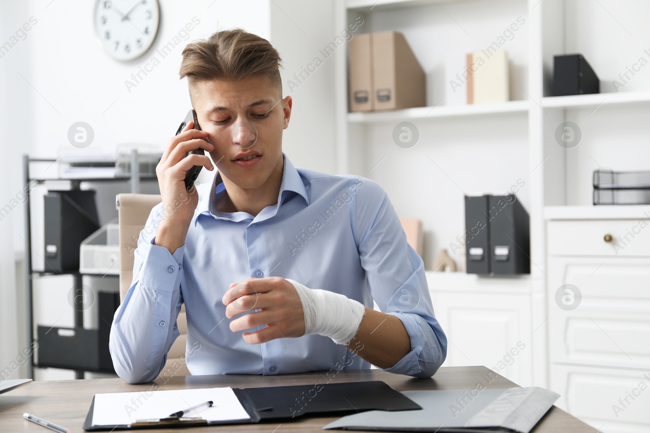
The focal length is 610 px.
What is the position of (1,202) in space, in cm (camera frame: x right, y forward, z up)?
(-156, 293, 7)

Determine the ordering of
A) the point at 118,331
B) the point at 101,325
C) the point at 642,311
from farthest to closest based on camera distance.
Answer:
the point at 101,325
the point at 642,311
the point at 118,331

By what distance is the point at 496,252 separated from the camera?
7.91 feet

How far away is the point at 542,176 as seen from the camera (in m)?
2.40

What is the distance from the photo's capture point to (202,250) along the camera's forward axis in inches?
50.1

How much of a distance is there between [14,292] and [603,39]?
289 cm

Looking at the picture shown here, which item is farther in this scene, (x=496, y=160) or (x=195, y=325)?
(x=496, y=160)

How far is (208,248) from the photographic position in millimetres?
1274

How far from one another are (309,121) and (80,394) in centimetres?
185

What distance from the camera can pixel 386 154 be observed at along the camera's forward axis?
9.62 ft

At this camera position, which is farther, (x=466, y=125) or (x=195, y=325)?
(x=466, y=125)

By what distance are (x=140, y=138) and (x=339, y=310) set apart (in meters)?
2.12

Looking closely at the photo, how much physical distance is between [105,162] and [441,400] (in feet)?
7.23

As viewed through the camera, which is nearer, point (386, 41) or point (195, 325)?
point (195, 325)

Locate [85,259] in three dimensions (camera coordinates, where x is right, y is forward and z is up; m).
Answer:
(-1.04, 2.64, -0.19)

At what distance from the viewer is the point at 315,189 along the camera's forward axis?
1357 millimetres

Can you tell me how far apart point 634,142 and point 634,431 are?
111 cm

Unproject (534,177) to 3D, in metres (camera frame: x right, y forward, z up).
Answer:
(0.83, 2.41, 0.16)

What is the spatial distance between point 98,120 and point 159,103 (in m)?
0.36

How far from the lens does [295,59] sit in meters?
2.56

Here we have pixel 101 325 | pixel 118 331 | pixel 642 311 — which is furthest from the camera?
pixel 101 325

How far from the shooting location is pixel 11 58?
10.3 feet

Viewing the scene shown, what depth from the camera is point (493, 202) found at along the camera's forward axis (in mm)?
2396
